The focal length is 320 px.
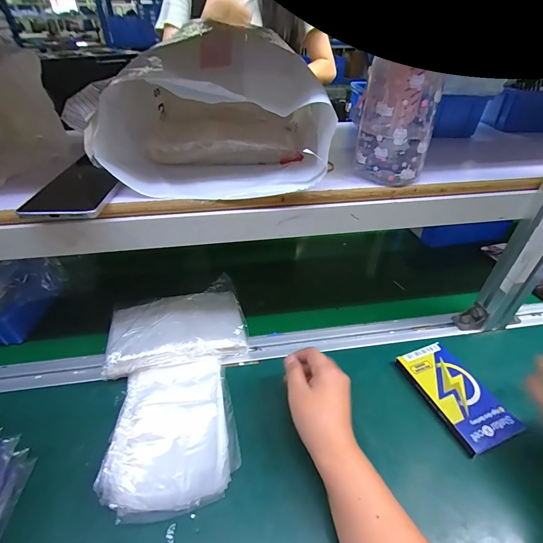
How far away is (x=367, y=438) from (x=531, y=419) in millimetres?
193

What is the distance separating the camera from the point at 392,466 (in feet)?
1.206

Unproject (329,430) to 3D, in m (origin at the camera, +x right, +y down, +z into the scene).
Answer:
(0.057, 0.156, 0.314)

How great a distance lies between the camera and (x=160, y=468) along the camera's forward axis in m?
0.339

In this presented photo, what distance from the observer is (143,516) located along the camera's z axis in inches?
12.06

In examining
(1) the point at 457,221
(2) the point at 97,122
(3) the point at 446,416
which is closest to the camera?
(2) the point at 97,122

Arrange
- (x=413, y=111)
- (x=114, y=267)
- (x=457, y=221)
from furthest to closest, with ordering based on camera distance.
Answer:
(x=114, y=267) → (x=457, y=221) → (x=413, y=111)

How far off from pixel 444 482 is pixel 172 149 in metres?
0.492

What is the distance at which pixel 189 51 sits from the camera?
1.096 ft

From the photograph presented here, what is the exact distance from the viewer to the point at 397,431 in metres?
0.390

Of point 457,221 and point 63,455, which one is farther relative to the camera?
point 457,221

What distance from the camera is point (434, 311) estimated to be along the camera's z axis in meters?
0.535

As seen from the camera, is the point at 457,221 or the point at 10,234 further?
the point at 457,221

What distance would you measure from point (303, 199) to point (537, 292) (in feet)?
1.627

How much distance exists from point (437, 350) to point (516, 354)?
121 mm

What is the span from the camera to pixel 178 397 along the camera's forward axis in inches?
15.72

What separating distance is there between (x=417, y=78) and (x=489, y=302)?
34.7cm

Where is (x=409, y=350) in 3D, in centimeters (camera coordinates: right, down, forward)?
(19.9, 11.3, 46.2)

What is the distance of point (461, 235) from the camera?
66.4 centimetres

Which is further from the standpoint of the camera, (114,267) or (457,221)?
(114,267)

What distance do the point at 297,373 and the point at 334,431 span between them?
7.1cm

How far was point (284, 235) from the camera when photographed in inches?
14.88

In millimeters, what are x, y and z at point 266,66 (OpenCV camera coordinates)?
(-5, -211, 331)
